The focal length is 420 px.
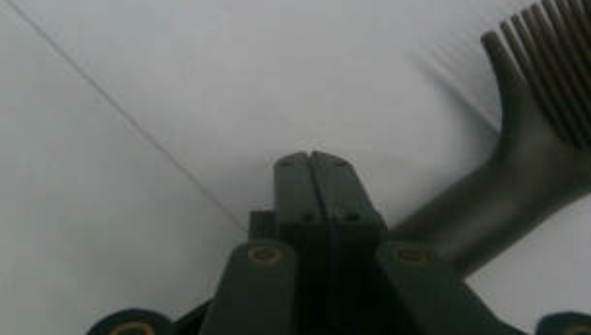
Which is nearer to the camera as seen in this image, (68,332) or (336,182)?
(336,182)

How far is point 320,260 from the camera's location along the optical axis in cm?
7.4

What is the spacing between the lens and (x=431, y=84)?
0.113 m

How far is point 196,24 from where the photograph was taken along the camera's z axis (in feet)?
0.381

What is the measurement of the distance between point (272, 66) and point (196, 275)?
0.197ft

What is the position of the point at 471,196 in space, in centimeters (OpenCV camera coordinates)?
(3.7, 0.6, 9.0)

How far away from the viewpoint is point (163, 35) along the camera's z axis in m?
0.116

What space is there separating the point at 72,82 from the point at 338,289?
0.309 ft

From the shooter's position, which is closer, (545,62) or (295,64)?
(545,62)

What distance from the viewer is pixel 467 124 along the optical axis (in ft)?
0.367

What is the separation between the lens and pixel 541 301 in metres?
0.108

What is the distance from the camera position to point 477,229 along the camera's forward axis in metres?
0.087

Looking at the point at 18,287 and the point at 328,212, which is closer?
the point at 328,212

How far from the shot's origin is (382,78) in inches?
4.47

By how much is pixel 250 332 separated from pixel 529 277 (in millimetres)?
85

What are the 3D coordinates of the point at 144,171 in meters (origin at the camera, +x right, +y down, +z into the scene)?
(-0.042, 0.001, 0.114)

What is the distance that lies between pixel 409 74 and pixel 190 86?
2.33 inches

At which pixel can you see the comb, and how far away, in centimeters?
(541, 142), 10.6 centimeters
